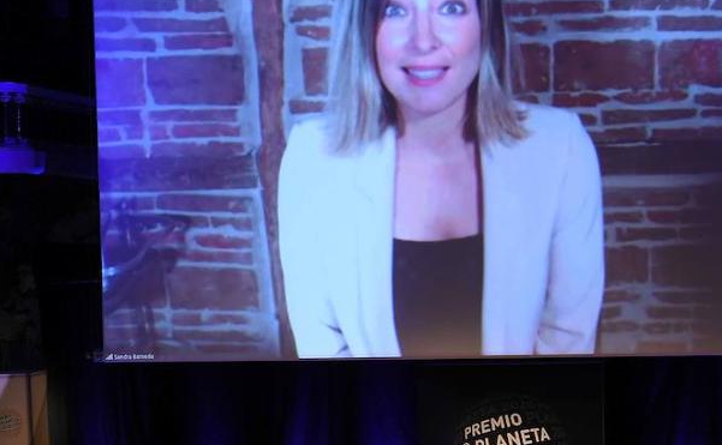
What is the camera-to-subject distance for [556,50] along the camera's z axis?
36.7 ft

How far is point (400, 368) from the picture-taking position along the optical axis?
504 inches

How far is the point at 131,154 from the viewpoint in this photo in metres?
12.0

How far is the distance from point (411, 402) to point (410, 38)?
315cm

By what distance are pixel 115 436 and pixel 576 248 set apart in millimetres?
4478

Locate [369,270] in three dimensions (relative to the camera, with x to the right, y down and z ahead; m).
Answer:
(0.06, 0.36, 11.62)

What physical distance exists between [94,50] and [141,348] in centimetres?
229

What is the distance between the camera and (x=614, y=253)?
36.9ft

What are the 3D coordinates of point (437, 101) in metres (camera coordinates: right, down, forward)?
(0.56, -0.89, 11.45)

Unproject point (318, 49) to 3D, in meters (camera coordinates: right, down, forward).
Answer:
(-0.30, -1.27, 11.63)

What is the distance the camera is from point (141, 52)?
11954mm

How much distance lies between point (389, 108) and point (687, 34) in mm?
2228

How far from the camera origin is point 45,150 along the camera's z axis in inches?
526

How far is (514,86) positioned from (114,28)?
10.1 ft

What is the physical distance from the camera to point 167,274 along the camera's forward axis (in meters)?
12.0

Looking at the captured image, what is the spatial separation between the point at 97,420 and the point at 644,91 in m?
5.48

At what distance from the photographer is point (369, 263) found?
11.6 m

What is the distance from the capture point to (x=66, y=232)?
14.2 metres
